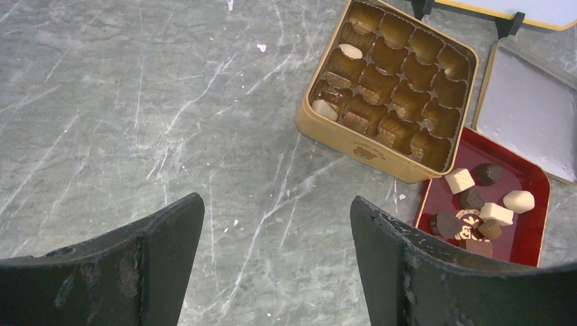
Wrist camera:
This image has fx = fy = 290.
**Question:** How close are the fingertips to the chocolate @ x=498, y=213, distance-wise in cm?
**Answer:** approximately 35.0 cm

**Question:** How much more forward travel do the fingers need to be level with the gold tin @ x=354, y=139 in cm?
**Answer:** approximately 14.6 cm

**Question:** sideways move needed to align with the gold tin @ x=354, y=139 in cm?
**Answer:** 7.8 cm right

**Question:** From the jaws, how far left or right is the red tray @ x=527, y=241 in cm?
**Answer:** 31.6 cm right

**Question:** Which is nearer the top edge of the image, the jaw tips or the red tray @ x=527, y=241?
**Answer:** the jaw tips

